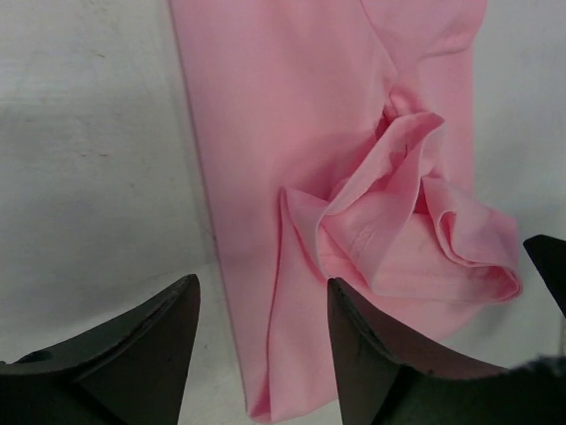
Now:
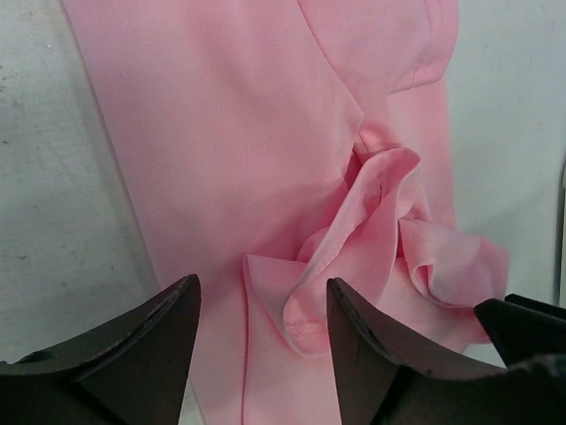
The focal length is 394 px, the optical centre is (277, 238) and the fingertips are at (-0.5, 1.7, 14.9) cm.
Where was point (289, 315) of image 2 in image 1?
[319, 245]
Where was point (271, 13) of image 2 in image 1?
out of view
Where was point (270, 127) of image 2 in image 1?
[313, 77]
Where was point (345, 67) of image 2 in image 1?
[384, 27]
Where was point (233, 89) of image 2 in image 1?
[285, 38]
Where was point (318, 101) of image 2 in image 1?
[358, 57]
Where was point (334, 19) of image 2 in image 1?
out of view
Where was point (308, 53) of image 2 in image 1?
[353, 13]
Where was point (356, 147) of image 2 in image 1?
[386, 109]
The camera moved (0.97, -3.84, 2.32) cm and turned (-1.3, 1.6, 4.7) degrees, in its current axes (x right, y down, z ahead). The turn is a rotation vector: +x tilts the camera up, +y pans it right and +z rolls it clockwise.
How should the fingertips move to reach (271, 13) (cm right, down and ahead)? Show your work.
Same point in image 1: out of view, so can't triangulate
Depth by eye ≈ 16.5 cm
Right of the camera = (x − centre x) × depth / focal length = (271 − 277) × 16.5 / 394 = -0.3 cm
Down from the camera = (y − centre y) × depth / focal length = (13 − 238) × 16.5 / 394 = -9.4 cm
From the fingertips = (right, down, depth) − fingertips = (-0.3, -9.4, 16.5) − (-0.5, 1.7, 14.9) = (0.2, -11.1, 1.6) cm
Between the fingers? no
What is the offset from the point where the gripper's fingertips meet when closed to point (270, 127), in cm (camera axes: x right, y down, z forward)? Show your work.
Same point in image 1: (313, 77)
Lens distortion: small
Corrected for the turn = (313, 77) rotated by (1.3, -1.6, -4.7) degrees = (288, 65)
Shift in y = 65 − 127 = -62 px
Pixels from centre = 65 − 238 = -173 px
Depth = (focal length × move down − pixels from centre × move ahead) / shift = (394 × (-3.84) − (-173) × 2.32) / (-62) = (-1512.96 − (-401.36)) / (-62) = -1111.6 / (-62) = 17.9 cm
Right of the camera = (x − centre x) × depth / focal length = (270 − 277) × 17.9 / 394 = -0.3 cm
Down from the camera = (y − centre y) × depth / focal length = (127 − 238) × 17.9 / 394 = -5.0 cm
From the fingertips = (right, down, depth) − fingertips = (-0.3, -5.0, 17.9) − (-0.5, 1.7, 14.9) = (0.2, -6.7, 3.0) cm
Between the fingers? no
